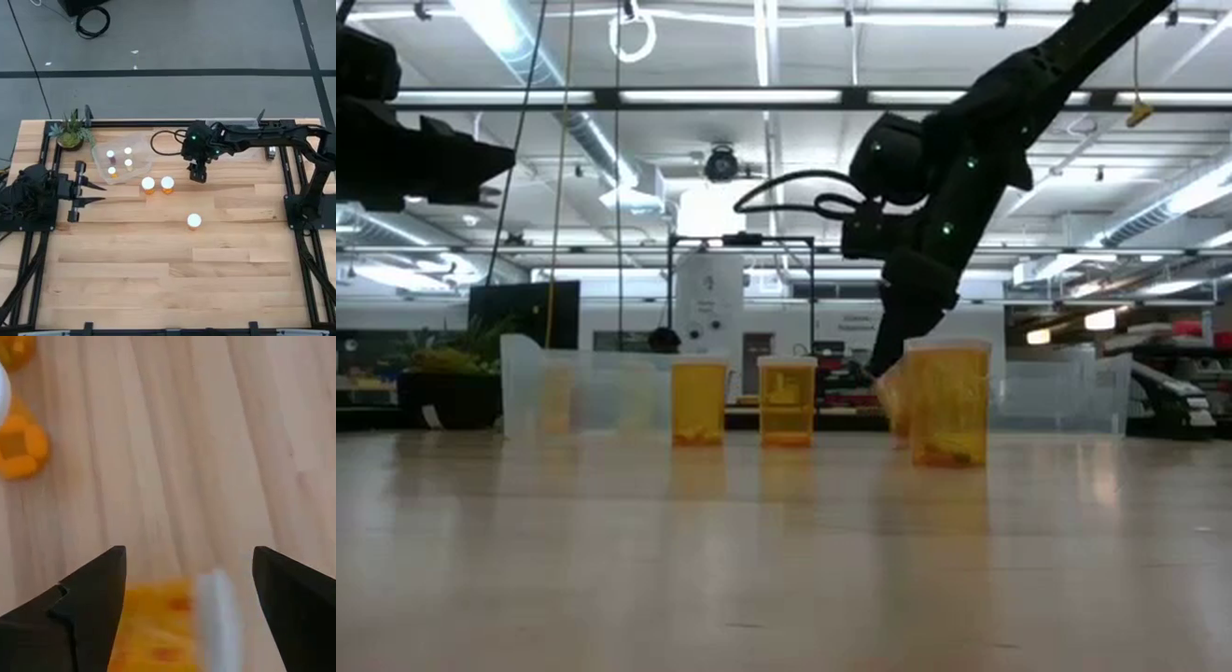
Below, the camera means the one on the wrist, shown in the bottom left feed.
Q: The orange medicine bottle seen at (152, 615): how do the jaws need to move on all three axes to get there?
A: left: 1.7 centimetres, down: 5.6 centimetres, forward: 3.5 centimetres
